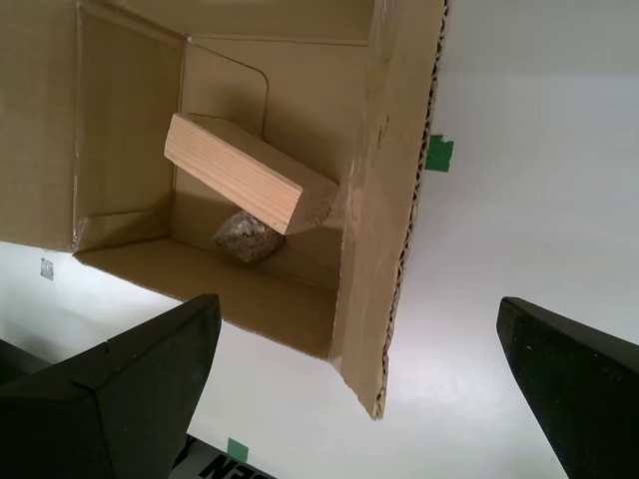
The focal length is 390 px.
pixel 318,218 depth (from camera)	0.302 m
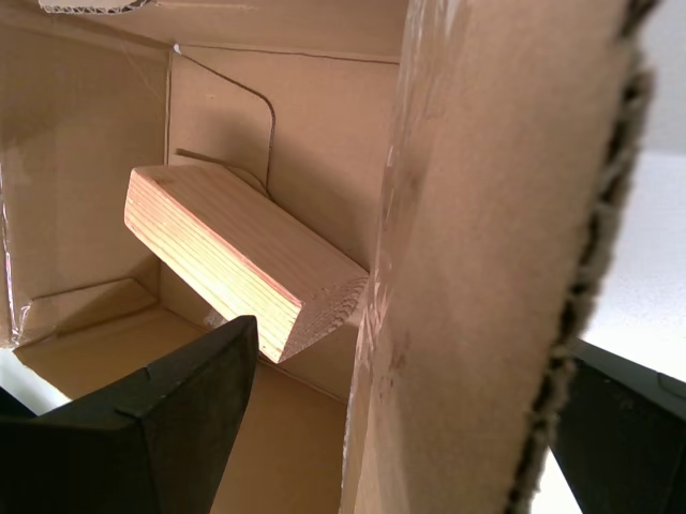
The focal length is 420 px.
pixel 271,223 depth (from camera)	0.223 m
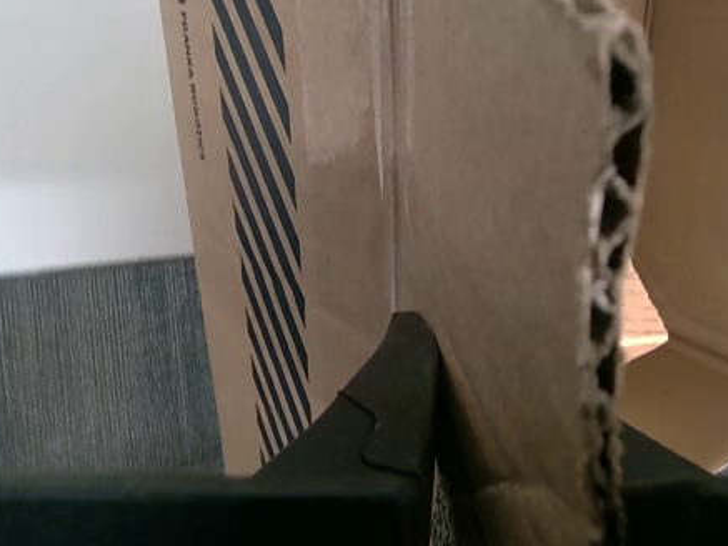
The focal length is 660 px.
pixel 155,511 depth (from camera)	0.035 m
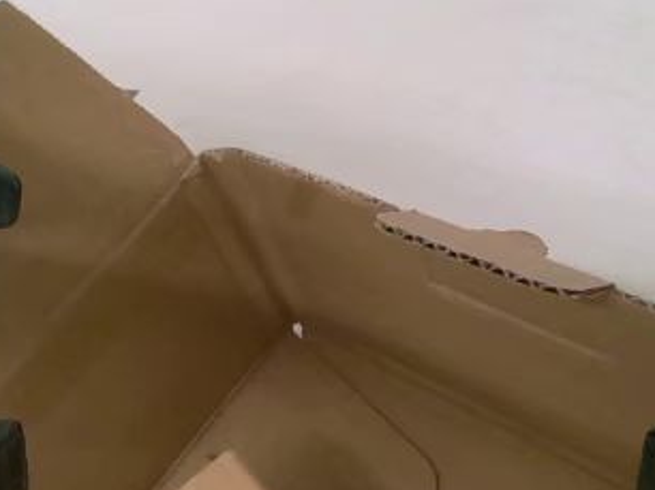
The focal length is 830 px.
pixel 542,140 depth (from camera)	0.399 m
